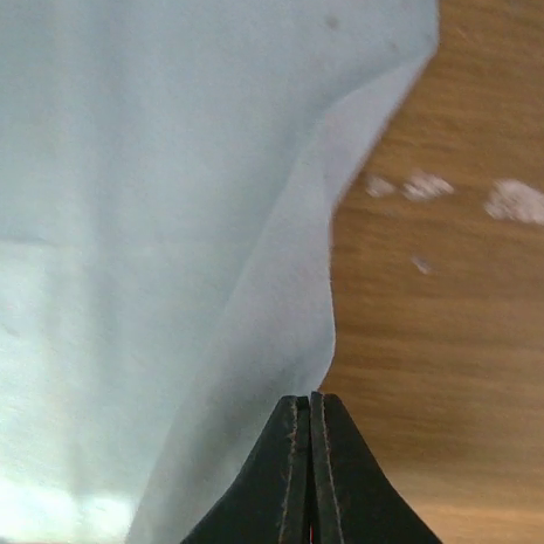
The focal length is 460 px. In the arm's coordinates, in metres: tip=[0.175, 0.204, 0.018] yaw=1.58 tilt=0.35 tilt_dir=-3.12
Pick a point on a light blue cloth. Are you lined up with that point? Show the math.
Light blue cloth: at (149, 146)
Going straight down, the gripper lands at: (310, 402)
Offset right in the image ~ -0.034 m
Offset up in the image ~ 0.058 m
Image right, in the arm's axes = (cos(yaw), sin(yaw)) = (cos(1.58), sin(1.58)) = (-0.009, 1.000)
Image up, in the arm's axes = (-sin(yaw), cos(yaw)) = (-1.000, -0.009)
Move = offset right * image right + offset up * image up = -0.034 * (-0.009, 1.000) + 0.058 * (-1.000, -0.009) = (-0.058, -0.035) m
Goal = tip + move = (0.175, 0.204) + (-0.058, -0.035) = (0.117, 0.169) m
Distance to move = sqrt((-0.058)**2 + (-0.035)**2) = 0.068 m
Lined up (within 0.02 m)? 0.068 >= 0.02, so no
